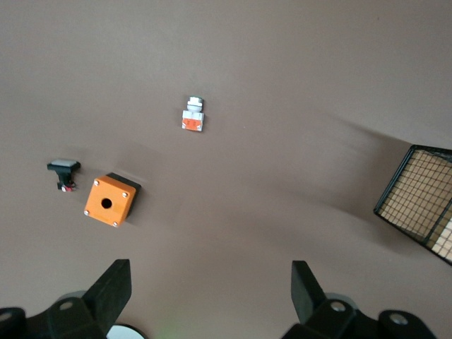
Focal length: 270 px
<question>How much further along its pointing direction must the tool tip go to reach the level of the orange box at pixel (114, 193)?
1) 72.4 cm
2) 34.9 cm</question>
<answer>2</answer>
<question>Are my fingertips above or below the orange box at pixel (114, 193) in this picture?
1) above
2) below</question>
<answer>2</answer>
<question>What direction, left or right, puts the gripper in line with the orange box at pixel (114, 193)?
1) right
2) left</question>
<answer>2</answer>
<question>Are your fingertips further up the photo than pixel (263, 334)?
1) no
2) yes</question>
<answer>2</answer>
